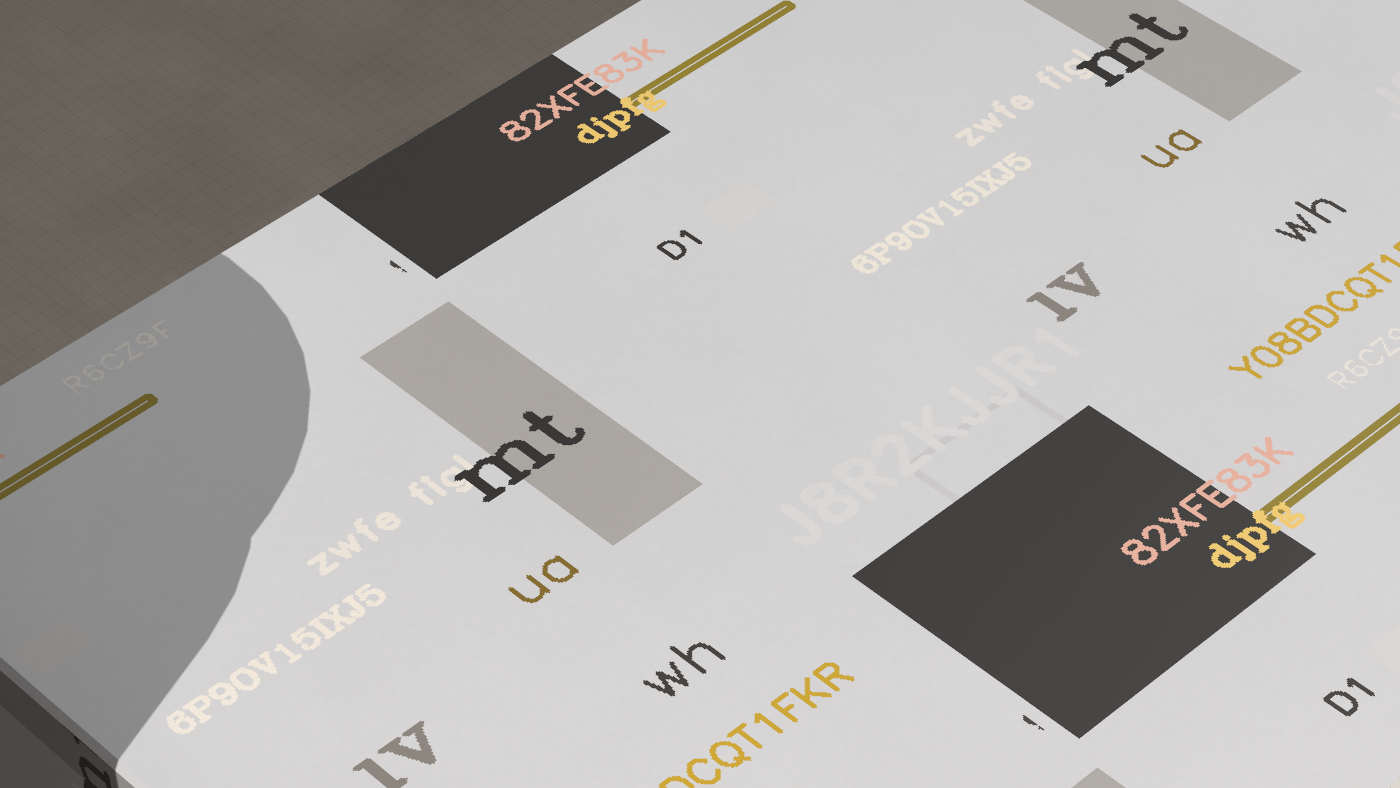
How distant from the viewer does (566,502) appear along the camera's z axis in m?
0.45

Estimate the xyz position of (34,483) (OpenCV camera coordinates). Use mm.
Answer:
(-74, 10, 449)

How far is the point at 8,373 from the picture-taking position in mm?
1722

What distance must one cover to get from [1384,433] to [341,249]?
0.404 ft

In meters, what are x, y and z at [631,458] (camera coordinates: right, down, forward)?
(-0.008, 0.007, 0.449)

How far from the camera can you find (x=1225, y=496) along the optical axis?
0.44m

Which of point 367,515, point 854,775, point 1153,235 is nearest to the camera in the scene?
point 854,775

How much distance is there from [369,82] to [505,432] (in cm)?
141.9

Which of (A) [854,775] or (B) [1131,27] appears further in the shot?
(B) [1131,27]

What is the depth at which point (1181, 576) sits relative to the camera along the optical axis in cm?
43.4

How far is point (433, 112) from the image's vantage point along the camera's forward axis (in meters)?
1.84

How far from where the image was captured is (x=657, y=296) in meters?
0.47

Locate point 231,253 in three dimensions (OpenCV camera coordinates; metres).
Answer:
(-0.055, -0.017, 0.476)

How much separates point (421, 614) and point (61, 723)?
4.0cm

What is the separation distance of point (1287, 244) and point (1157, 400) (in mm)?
31

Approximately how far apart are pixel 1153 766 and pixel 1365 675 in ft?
0.09

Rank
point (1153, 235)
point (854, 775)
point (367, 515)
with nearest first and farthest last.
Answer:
1. point (854, 775)
2. point (367, 515)
3. point (1153, 235)

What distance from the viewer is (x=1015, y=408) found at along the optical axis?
1.488ft

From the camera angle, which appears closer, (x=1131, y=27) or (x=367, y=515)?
(x=367, y=515)

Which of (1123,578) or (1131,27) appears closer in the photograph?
(1123,578)

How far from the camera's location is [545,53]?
1871mm

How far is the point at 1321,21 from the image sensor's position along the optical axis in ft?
1.65

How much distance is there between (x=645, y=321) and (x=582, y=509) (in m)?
0.03
